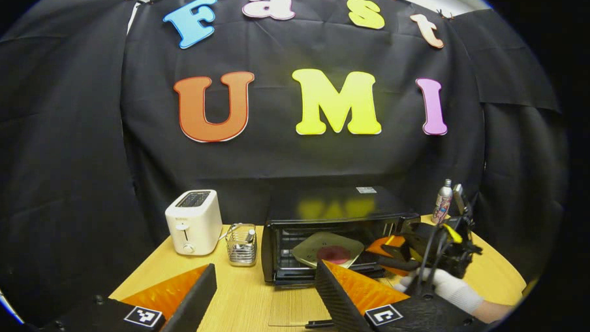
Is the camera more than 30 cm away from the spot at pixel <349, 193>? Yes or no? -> yes
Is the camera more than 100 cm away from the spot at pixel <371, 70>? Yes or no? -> no
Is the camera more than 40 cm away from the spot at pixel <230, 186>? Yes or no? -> yes
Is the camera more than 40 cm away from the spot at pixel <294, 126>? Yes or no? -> yes
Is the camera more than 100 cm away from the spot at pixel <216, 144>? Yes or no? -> no
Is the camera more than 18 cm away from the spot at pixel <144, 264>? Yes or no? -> yes
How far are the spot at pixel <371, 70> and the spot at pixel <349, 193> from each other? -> 57.8 cm
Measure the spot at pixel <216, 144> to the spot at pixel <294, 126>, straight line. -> 28.7 cm
